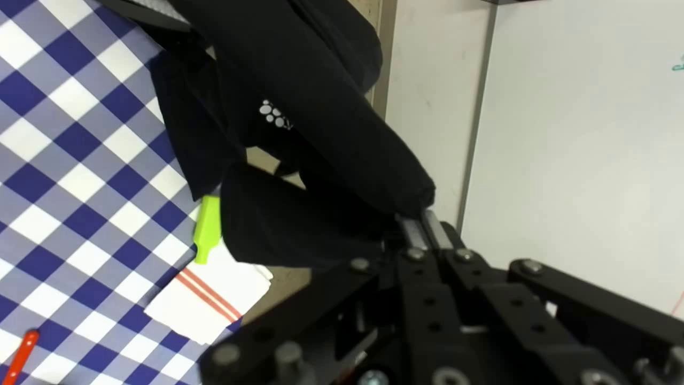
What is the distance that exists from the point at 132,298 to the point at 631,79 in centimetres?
116.2

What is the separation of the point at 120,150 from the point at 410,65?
3.855 ft

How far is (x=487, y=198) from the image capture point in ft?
4.178

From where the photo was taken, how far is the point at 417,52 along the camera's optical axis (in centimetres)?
147.2

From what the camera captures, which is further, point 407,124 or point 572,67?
point 407,124

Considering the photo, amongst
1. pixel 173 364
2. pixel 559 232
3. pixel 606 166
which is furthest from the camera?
pixel 559 232

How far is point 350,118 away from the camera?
164mm

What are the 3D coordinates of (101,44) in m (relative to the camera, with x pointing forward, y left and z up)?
(0.549, 0.337, 0.209)

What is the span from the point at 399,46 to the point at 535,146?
69.8cm

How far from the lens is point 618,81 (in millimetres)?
949

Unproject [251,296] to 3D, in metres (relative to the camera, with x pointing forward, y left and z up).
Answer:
(0.785, 0.182, -0.206)

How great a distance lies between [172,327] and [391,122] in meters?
1.186

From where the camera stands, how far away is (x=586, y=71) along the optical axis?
100.5 centimetres

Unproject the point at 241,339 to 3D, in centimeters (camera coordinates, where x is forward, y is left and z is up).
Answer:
(9.0, 2.3, -3.4)

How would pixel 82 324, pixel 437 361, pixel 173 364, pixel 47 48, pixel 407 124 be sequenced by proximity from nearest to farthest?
pixel 437 361 < pixel 47 48 < pixel 82 324 < pixel 173 364 < pixel 407 124

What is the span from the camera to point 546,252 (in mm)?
1140

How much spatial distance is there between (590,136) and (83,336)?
1.183 meters

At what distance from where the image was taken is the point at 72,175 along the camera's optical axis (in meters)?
0.569

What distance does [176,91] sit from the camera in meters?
0.598

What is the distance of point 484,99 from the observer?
1.244 meters

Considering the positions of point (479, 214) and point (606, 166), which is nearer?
point (606, 166)

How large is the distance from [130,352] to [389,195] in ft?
2.319
